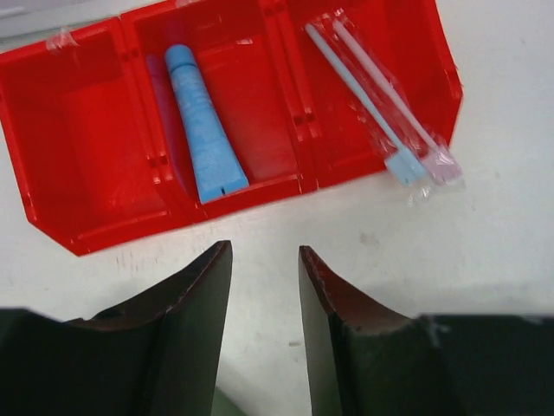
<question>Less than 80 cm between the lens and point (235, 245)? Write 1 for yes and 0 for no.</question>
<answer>1</answer>
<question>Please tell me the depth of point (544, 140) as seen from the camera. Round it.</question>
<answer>33 cm.</answer>
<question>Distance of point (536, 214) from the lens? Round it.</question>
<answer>33 cm.</answer>
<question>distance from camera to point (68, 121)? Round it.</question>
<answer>35 cm.</answer>
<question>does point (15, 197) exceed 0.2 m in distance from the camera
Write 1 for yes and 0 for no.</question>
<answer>1</answer>
